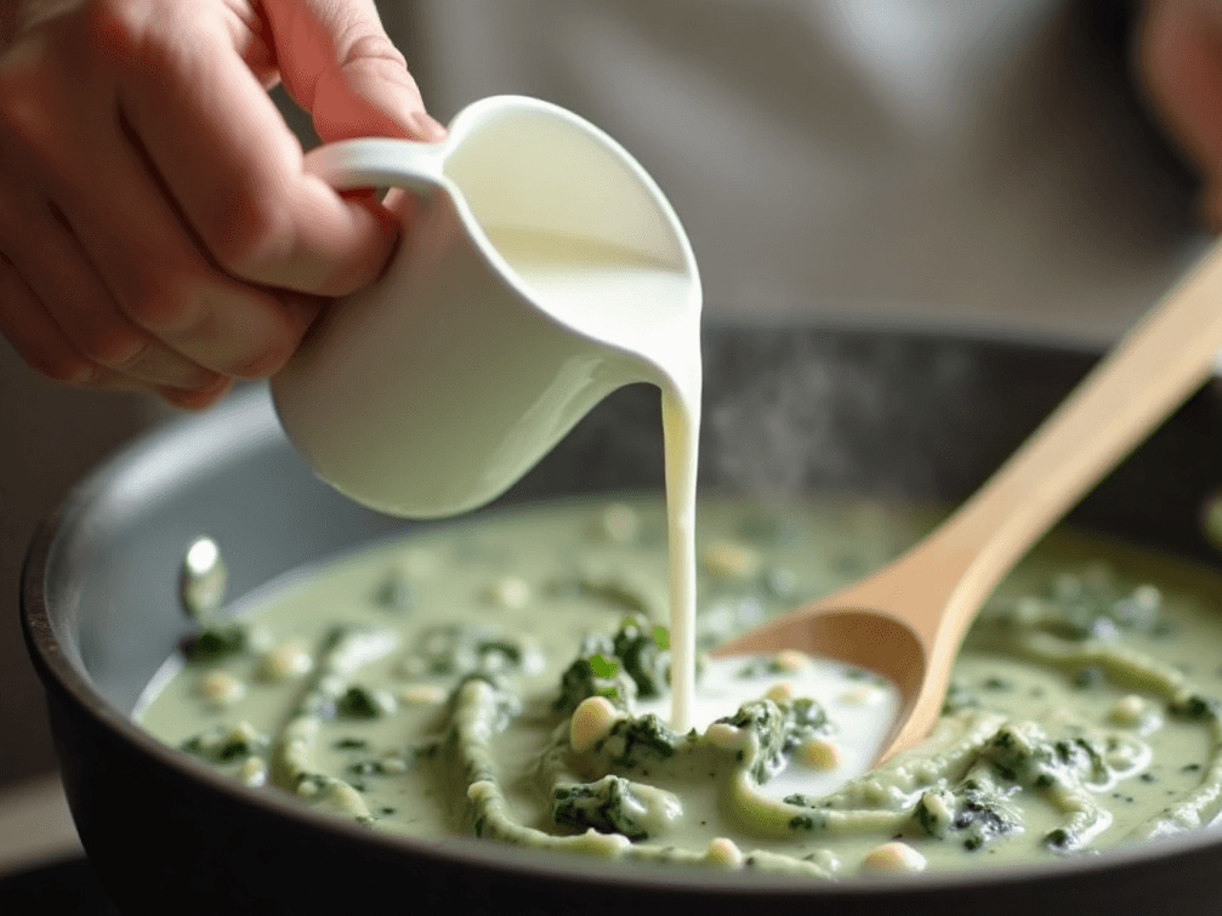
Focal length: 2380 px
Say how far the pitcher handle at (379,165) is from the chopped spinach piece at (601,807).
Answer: 15 centimeters.
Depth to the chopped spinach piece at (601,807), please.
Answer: 51 centimeters.
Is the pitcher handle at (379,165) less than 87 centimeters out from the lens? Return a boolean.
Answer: True
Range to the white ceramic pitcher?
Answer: 47 centimeters.
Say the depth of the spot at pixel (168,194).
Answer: 47 centimeters.
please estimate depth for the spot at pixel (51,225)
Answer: 49 centimeters.
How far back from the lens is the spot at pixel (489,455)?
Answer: 51 centimeters.
